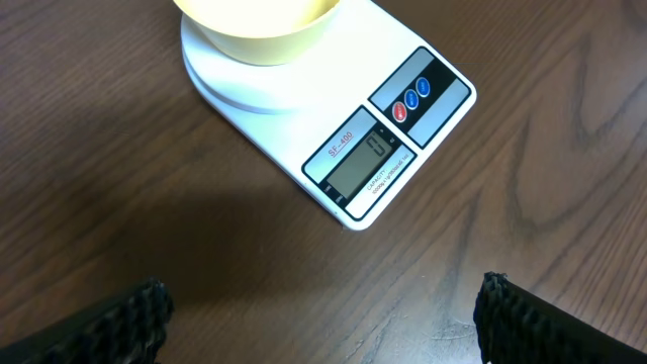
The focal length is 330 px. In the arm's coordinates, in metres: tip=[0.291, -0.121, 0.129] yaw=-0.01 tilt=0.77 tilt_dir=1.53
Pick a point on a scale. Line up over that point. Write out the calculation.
Scale: at (349, 112)
Spot straight below the gripper: (319, 293)
Gap right in the image ≈ 0.021 m
Gap up in the image ≈ 0.125 m
Image right, in the arm's axes = (cos(yaw), sin(yaw)) = (cos(-0.01), sin(-0.01)) = (1.000, -0.010)
Image up, in the arm's axes = (-sin(yaw), cos(yaw)) = (0.010, 1.000)
Move = gap right * image right + gap up * image up = 0.021 * (1.000, -0.010) + 0.125 * (0.010, 1.000) = (0.022, 0.125) m
Goal = tip + move = (0.291, -0.121) + (0.022, 0.125) = (0.313, 0.004) m
Length of the move = sqrt(0.022^2 + 0.125^2) = 0.127 m
Lined up before moving (within 0.02 m)? 0.127 >= 0.02, so no
